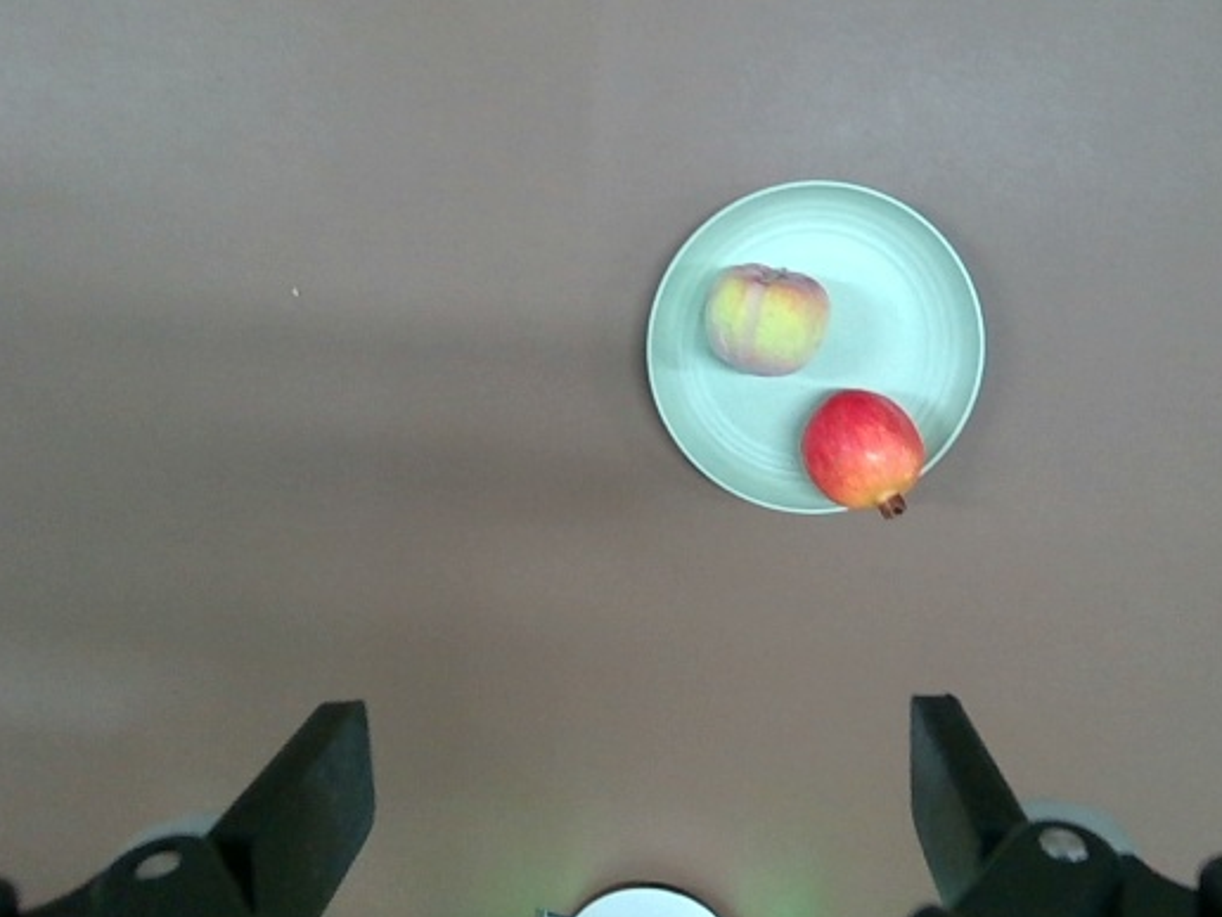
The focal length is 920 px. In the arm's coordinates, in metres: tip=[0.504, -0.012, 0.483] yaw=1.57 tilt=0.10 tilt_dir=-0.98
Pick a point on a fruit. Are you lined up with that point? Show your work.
Fruit: at (863, 446)
Going straight down, the gripper lands at: (732, 361)
Error right in the picture ~ 0.083 m
Error up in the picture ~ -0.052 m
Picture right, in the arm's axes = (cos(yaw), sin(yaw)) = (cos(1.57), sin(1.57)) = (0.001, 1.000)
Picture up, in the arm's axes = (-sin(yaw), cos(yaw)) = (-1.000, 0.001)
Move = error right * picture right + error up * picture up = 0.083 * (0.001, 1.000) + (-0.052) * (-1.000, 0.001) = (0.052, 0.083) m
Target = tip + move = (0.504, -0.012) + (0.052, 0.083) = (0.556, 0.071) m
Distance to move = sqrt(0.052**2 + 0.083**2) = 0.098 m
Lined up (within 0.02 m)? 0.098 >= 0.02, so no
